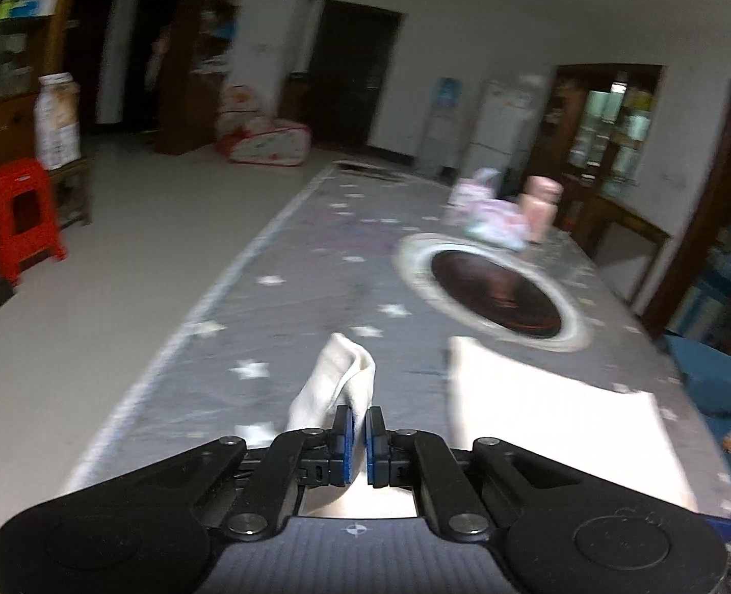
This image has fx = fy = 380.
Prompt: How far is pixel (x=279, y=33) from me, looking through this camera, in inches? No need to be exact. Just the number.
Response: 128

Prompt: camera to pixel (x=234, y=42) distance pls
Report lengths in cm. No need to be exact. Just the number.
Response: 323

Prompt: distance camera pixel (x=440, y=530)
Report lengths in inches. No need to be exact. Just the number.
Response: 2

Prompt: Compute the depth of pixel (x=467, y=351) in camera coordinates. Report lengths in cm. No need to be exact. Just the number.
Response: 37

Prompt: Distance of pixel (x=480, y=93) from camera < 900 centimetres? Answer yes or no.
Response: yes

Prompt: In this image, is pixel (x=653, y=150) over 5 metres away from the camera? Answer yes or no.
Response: no

